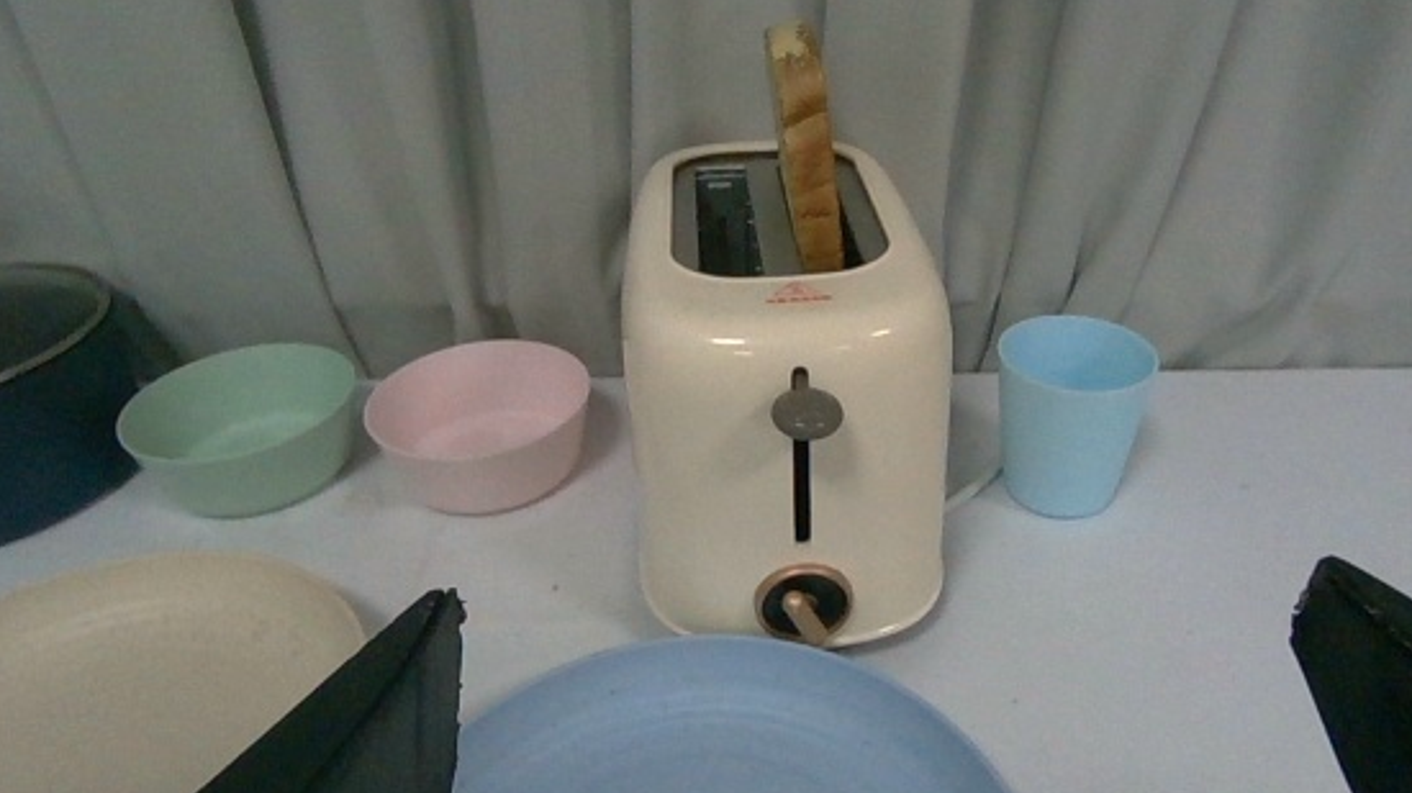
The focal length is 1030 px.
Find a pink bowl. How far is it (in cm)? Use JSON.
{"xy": [478, 424], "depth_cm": 58.4}
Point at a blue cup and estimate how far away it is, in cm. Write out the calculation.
Location: (1071, 468)
Endpoints: (1078, 316), (1078, 517)
Size in pixels = 517 - 316 = 201 px
Real size ≈ 10.2 cm
Depth = focal length * real size / size in pixels = 1030 * 10.2 / 201 = 52.3 cm
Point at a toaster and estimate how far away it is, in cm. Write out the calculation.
Location: (786, 386)
Endpoints: (627, 393), (948, 393)
Size in pixels = 948 - 627 = 321 px
Real size ≈ 12.2 cm
Depth = focal length * real size / size in pixels = 1030 * 12.2 / 321 = 39.1 cm
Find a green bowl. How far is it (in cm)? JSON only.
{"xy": [260, 411], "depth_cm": 58.6}
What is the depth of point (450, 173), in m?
0.539
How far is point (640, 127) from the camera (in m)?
0.524
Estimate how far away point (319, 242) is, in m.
0.579
